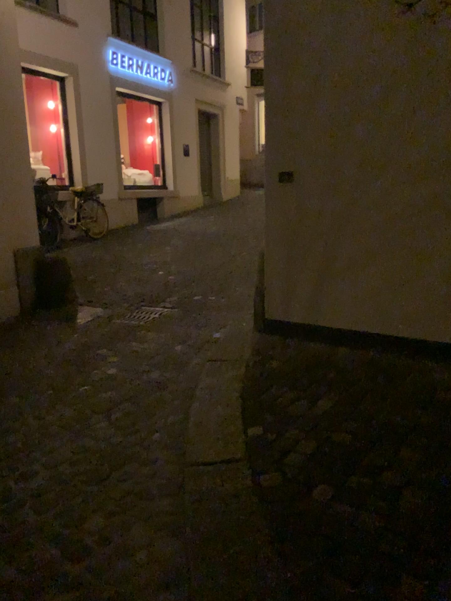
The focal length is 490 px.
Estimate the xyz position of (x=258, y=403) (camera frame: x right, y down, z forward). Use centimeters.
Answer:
(18, 59, 264)

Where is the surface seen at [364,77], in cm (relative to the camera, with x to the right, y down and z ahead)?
(87, -135, 307)

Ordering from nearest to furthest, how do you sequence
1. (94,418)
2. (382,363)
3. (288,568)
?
(288,568) → (94,418) → (382,363)

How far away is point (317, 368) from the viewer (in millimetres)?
3055

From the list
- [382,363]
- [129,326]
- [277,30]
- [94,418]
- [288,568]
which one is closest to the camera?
[288,568]

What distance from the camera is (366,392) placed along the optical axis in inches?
106

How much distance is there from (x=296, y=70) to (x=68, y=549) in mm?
3021

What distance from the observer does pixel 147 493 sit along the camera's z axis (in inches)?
81.7

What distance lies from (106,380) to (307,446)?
1.54 m

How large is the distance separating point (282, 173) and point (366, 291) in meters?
1.01

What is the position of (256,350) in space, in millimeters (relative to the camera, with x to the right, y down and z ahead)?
(221, 392, 3451)

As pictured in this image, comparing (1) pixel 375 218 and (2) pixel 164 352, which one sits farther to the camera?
(2) pixel 164 352

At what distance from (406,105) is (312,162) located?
679mm

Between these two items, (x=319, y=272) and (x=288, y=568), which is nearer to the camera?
(x=288, y=568)

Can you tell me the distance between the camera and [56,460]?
7.68 feet

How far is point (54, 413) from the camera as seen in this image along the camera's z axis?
111 inches

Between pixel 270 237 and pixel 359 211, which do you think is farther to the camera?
pixel 270 237

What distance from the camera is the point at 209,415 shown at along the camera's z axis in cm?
257

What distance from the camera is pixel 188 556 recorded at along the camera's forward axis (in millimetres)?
1648

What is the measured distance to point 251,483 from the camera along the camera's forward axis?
1967mm

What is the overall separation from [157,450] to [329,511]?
92 cm

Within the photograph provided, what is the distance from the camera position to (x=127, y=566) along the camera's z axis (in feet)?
5.57

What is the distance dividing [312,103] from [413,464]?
7.70ft
